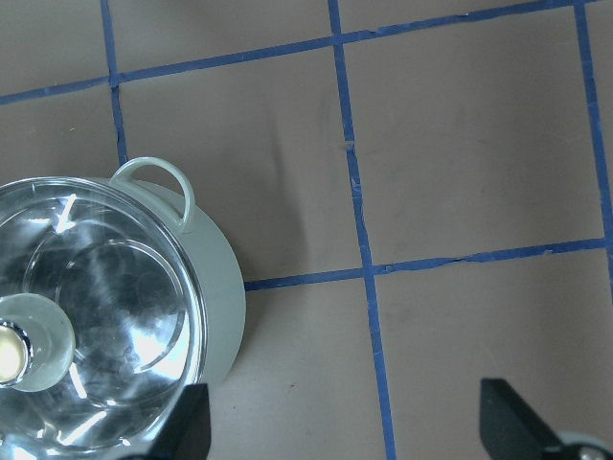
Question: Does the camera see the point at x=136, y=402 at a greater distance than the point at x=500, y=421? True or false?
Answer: true

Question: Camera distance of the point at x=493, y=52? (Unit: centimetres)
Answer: 43.8

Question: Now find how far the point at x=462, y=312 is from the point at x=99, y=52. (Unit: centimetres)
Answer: 46.9

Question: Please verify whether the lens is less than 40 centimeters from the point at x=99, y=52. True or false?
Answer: false

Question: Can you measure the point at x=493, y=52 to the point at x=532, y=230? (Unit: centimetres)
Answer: 18.0

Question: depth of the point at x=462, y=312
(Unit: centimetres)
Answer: 44.6

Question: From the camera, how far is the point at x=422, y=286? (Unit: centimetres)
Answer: 45.0

